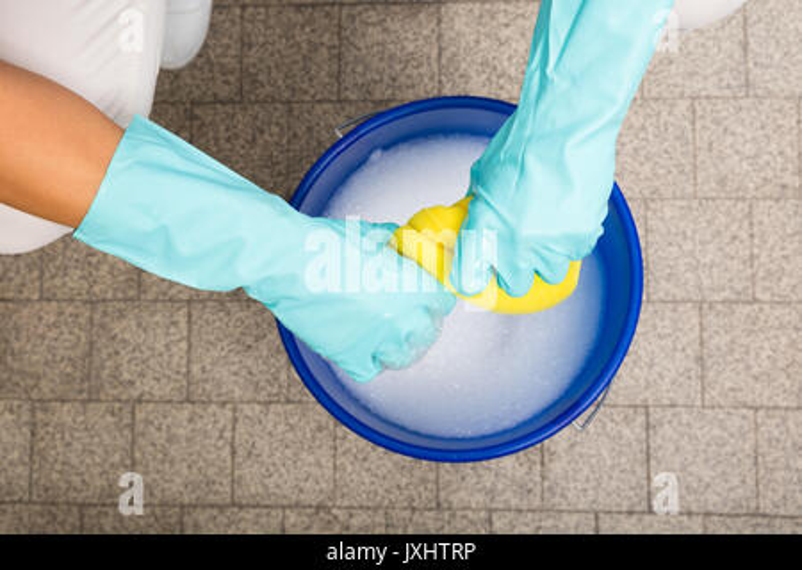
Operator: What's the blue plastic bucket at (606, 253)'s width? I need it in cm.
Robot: 32.0
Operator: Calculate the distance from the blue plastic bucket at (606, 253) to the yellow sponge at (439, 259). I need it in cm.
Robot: 23.0
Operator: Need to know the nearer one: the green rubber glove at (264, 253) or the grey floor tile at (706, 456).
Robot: green rubber glove
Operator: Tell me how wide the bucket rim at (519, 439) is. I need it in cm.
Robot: 30.0
